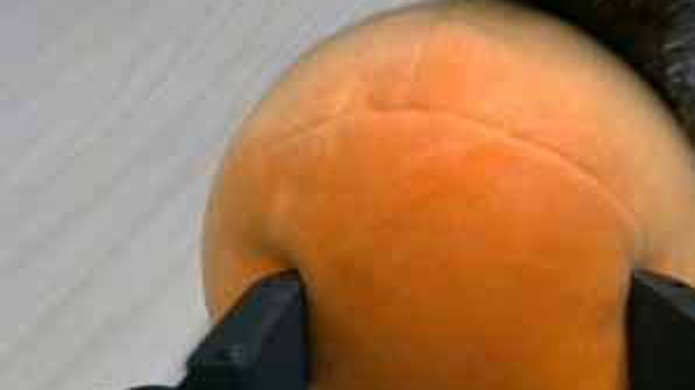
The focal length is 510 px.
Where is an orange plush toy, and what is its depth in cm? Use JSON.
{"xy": [462, 169], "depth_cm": 8.2}
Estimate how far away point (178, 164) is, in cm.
23.2
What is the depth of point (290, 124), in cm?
9.3
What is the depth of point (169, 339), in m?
0.177
